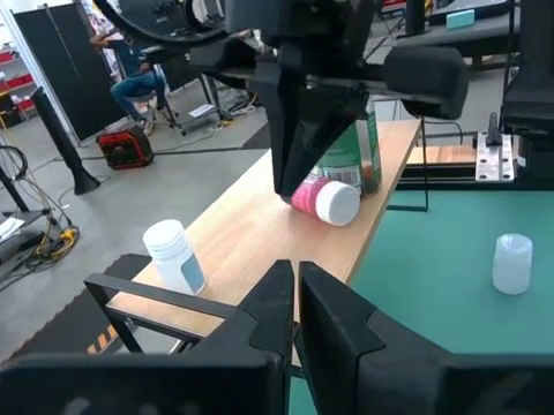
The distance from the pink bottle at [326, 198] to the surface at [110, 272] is 2.18 meters.
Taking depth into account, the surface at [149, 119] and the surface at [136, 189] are 1.54 meters apart.
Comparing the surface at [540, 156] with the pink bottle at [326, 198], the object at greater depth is the surface at [540, 156].
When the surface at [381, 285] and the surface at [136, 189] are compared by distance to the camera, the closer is the surface at [381, 285].
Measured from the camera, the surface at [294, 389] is 0.38 meters away.
